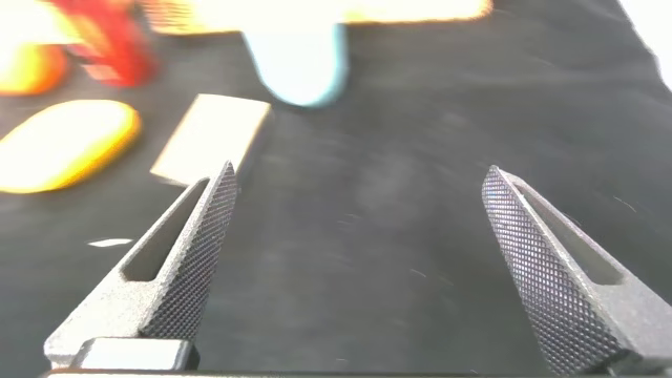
the point at (486, 261) depth: 248 mm.
the point at (466, 53) depth value: 354 mm.
Euclidean the point at (79, 144)–the point at (479, 361): 377 mm.
the point at (479, 361)/the point at (485, 127) closer to camera: The point at (479, 361).
